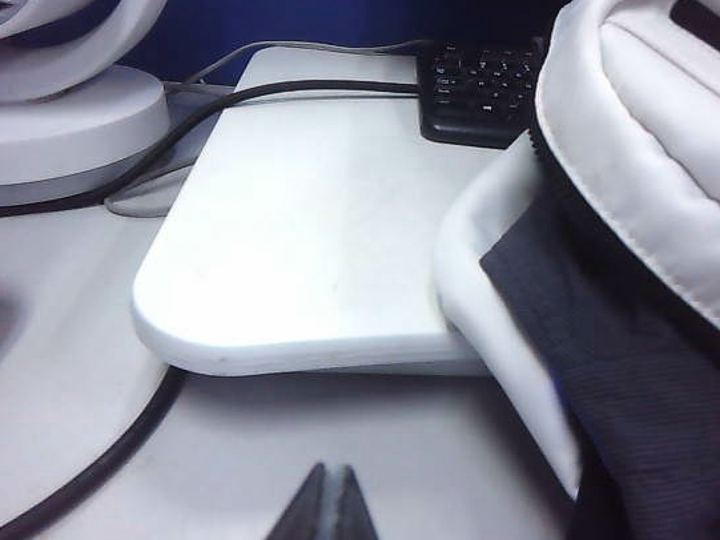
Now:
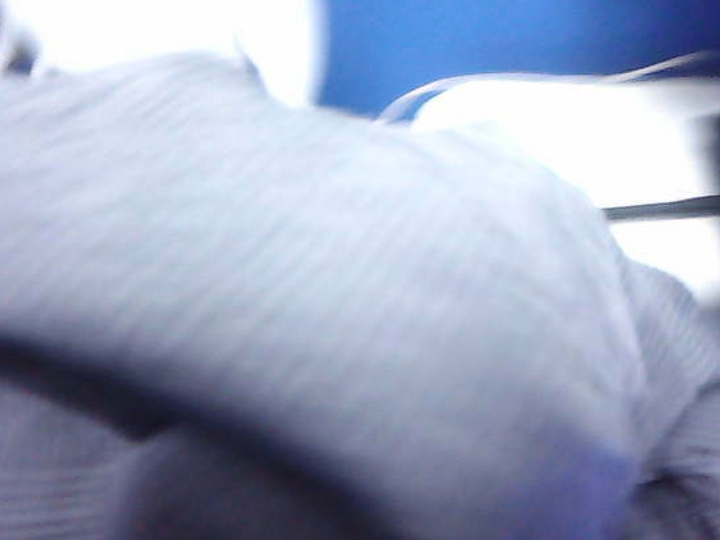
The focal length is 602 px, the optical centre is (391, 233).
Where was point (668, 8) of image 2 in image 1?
out of view
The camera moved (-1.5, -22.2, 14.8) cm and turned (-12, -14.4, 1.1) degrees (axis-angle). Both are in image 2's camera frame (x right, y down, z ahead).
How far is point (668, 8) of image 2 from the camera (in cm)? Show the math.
Same point in image 1: out of view, so can't triangulate
Depth: about 35.7 cm
